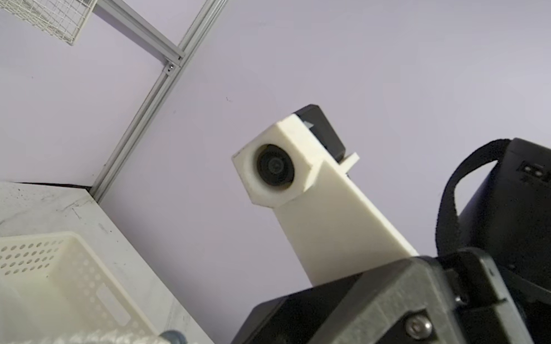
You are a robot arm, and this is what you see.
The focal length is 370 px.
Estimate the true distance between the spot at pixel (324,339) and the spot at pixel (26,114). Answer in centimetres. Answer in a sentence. The distance of the spot at pixel (324,339) from the spot at pixel (26,114) is about 68.2 cm.
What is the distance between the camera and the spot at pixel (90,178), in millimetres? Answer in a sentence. The distance from the camera to the spot at pixel (90,178) is 869 mm.
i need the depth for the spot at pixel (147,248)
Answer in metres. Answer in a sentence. In this image, the depth of the spot at pixel (147,248) is roughly 0.879 m.
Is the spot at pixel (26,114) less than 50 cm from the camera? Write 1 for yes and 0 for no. 0
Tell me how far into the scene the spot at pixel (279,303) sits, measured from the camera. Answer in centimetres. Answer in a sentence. The spot at pixel (279,303) lies at roughly 17.4 cm from the camera.
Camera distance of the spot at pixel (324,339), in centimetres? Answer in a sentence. The distance from the camera to the spot at pixel (324,339) is 11.6 cm.
